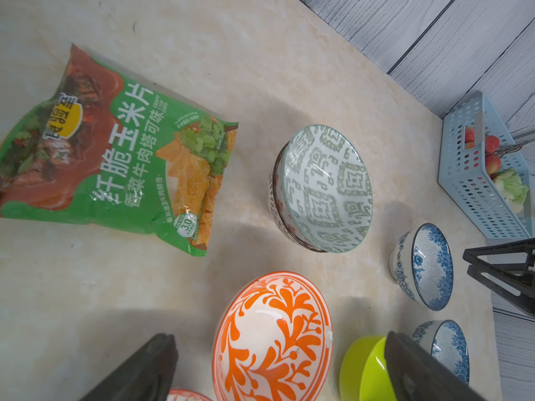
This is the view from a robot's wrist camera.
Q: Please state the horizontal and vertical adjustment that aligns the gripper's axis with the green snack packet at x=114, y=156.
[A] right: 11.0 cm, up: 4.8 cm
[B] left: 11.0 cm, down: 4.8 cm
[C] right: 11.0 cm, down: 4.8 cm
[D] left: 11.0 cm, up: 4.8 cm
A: D
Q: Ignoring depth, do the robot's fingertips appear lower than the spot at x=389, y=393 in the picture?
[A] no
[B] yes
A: A
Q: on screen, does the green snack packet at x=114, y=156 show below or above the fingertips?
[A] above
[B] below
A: A
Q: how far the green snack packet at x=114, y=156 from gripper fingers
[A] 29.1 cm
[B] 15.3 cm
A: B
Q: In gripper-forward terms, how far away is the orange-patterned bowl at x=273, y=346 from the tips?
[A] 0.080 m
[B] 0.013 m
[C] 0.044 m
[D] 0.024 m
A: A
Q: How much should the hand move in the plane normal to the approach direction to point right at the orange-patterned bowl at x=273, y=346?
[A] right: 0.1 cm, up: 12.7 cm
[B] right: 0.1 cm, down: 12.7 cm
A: B
